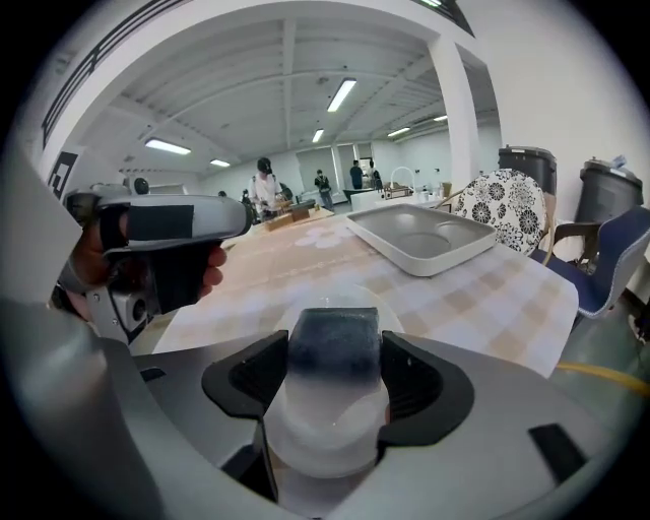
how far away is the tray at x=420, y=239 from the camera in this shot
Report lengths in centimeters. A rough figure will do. 27 cm.
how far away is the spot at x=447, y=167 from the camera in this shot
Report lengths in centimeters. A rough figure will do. 404 cm.
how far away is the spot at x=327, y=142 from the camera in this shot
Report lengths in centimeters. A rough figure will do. 512 cm.
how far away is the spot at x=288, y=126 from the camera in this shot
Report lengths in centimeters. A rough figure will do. 294 cm.
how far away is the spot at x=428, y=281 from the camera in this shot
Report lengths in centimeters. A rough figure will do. 19 cm.
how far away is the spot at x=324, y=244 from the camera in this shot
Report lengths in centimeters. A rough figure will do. 37 cm.
